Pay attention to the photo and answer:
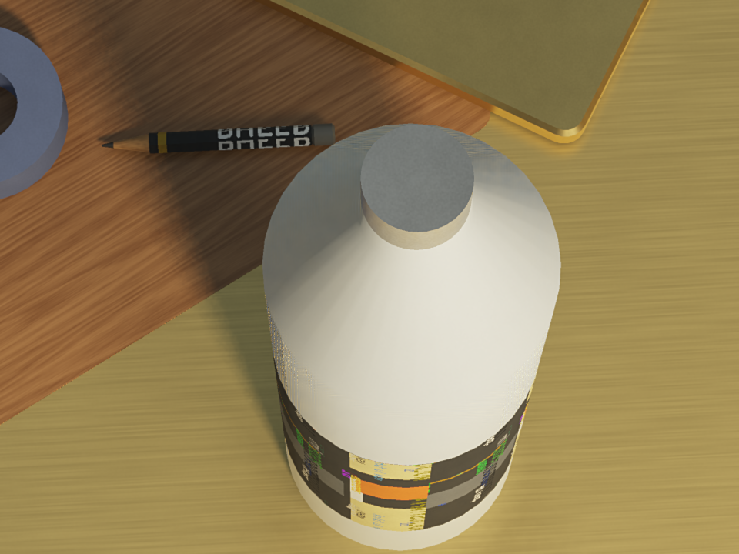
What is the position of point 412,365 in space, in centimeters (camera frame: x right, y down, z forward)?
(1.2, 2.5, 69.3)

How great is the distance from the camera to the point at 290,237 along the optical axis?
704mm

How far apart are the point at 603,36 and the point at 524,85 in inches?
1.50

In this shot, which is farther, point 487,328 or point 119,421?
point 119,421

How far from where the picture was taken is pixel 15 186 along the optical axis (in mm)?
961

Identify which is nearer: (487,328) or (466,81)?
(487,328)

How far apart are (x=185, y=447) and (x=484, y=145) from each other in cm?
26.2

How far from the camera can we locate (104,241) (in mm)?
963

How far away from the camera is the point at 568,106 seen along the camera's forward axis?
0.967 m

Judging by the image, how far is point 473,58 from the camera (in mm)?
973

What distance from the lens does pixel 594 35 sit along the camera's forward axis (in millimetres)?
976

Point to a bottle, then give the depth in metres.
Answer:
(407, 328), 0.682 metres

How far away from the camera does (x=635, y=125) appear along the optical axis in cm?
97.8

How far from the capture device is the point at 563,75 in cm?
97.1

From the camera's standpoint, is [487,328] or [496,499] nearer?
[487,328]

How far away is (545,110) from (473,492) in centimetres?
18.1

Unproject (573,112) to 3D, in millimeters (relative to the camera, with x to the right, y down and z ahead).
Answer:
(81, -65, 967)

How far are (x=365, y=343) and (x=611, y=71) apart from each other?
317 mm
